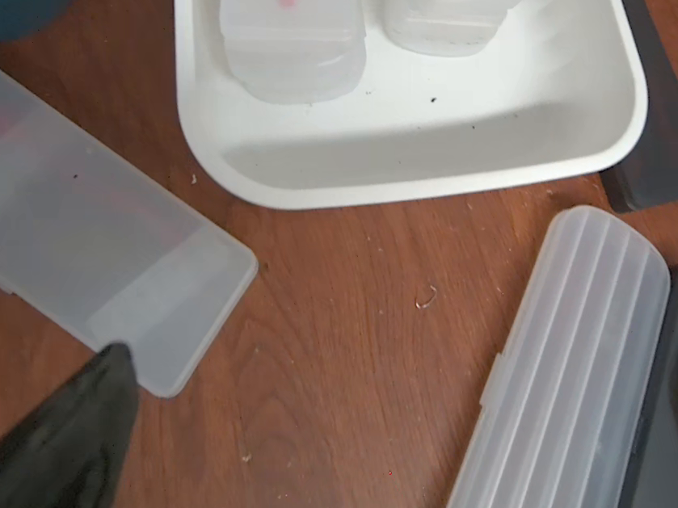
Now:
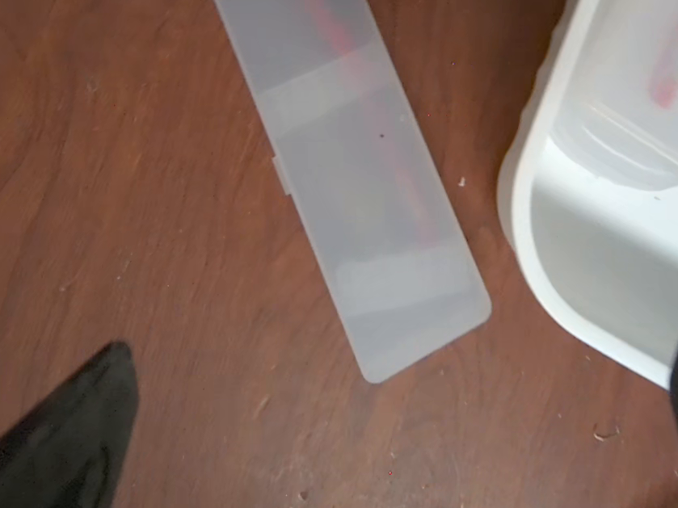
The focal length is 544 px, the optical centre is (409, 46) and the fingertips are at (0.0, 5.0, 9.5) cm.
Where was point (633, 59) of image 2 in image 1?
out of view
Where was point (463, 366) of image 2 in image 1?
[274, 332]
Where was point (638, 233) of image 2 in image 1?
[370, 128]
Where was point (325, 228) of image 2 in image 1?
[60, 296]
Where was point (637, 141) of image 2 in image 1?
[287, 41]
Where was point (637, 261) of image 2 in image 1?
[377, 146]
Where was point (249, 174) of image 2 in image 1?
out of view
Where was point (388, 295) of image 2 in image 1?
[153, 310]
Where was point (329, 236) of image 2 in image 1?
[67, 300]
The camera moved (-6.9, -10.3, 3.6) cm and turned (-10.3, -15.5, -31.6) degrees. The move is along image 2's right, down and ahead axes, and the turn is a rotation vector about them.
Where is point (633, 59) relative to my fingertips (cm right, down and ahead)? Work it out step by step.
Match in image 1: out of view, so can't triangulate
Depth by eye ≈ 25.0 cm
Right of the camera = (x − centre x) × depth ÷ focal length = (633 − 409) × 25.0 ÷ 544 = 10.3 cm
Down from the camera = (y − centre y) × depth ÷ focal length = (59 − 46) × 25.0 ÷ 544 = 0.6 cm
Offset = (right, down, depth) − fingertips = (10.3, 0.6, 25.0) − (0.0, 5.0, 9.5) = (10.3, -4.4, 15.5) cm
Is that point where the fingertips would close? no
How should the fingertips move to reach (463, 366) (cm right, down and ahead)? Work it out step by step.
Match in image 1: (274, 332)
Lens distortion: small
Without the rotation = (274, 332) rotated by (10.3, 15.5, 31.6) degrees = (331, 148)
Disparity in y = 148 − 366 = -218 px
Pixels from centre = 148 − 46 = 102 px
Depth = (focal length × move down − pixels from centre × move ahead) ÷ disparity = (544 × (-10.3) − 102 × 3.6) ÷ (-218) = (-5603.2 − 367.2) ÷ (-218) = -5970.4 ÷ (-218) = 27.4 cm
Right of the camera ≈ 2.7 cm
Down from the camera ≈ 15.1 cm
Offset = (right, down, depth) − fingertips = (2.7, 15.1, 27.4) − (0.0, 5.0, 9.5) = (2.7, 10.1, 17.9) cm
Is that point where the fingertips would close? no
